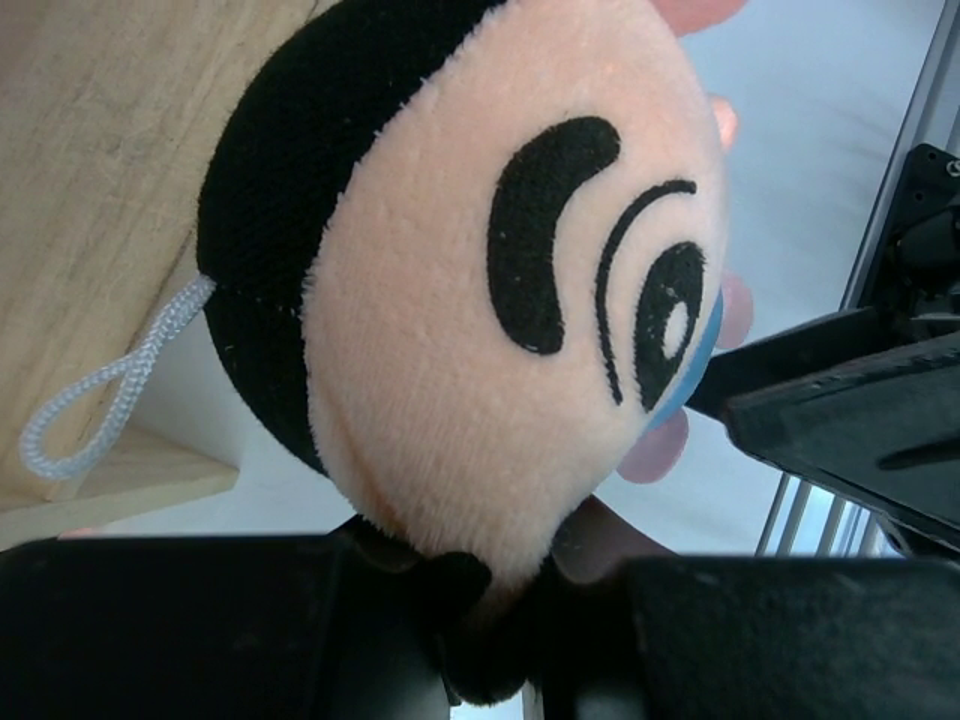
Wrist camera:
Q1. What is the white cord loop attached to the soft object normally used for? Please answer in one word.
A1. Hanging

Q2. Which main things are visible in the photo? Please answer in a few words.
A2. Plush toy, black gripper jaws, wooden structure

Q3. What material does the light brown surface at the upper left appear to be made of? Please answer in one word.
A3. Wood

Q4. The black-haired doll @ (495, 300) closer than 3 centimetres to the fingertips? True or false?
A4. false

